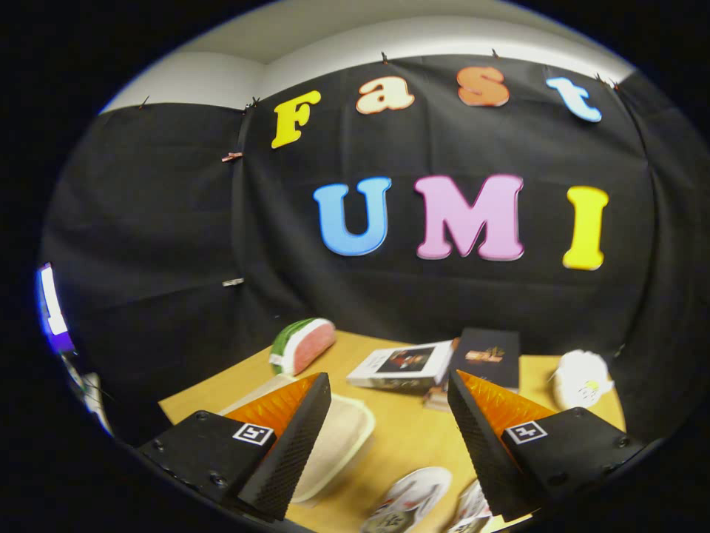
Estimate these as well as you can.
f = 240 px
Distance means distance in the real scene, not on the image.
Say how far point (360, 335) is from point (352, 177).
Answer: About 70.5 centimetres.
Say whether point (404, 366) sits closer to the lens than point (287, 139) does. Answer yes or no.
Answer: Yes.
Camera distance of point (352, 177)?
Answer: About 89.8 centimetres.
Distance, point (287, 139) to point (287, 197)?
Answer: About 34.8 centimetres.
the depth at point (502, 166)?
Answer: About 63.3 centimetres.
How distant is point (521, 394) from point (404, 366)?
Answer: About 32.6 centimetres.
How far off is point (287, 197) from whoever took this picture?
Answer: About 108.4 centimetres.
